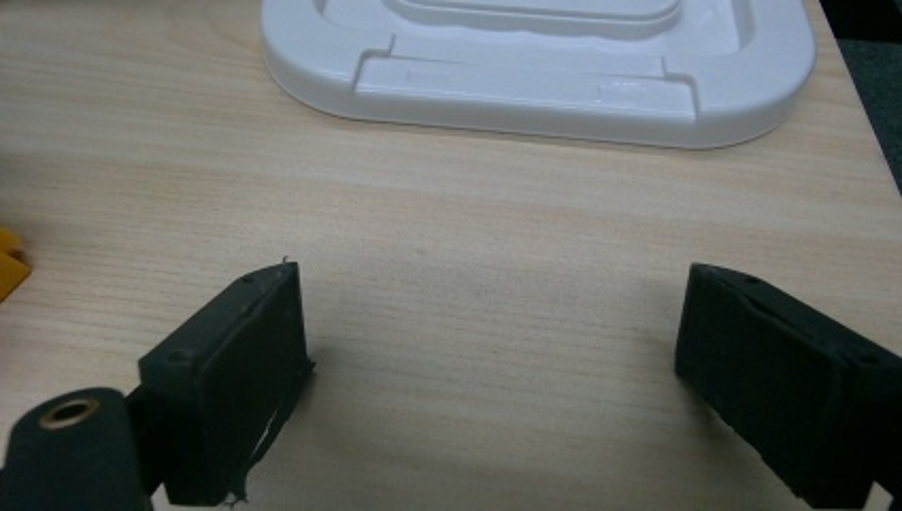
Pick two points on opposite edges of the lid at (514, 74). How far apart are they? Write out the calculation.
Real size ≈ 15.2 cm
Opposite edges: (271, 74), (809, 74)
Apparent size = 809 - 271 = 538 px
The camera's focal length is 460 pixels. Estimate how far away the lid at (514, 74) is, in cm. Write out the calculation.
Distance = focal length × real size / apparent size = 460 × 15.2 / 538 = 13.0 cm
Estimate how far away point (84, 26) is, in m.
0.158
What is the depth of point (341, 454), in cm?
9.1
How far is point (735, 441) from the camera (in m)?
0.092
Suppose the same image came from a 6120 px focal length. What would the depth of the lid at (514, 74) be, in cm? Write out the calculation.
Distance = focal length × real size / apparent size = 6120 × 15.2 / 538 = 172.9 cm
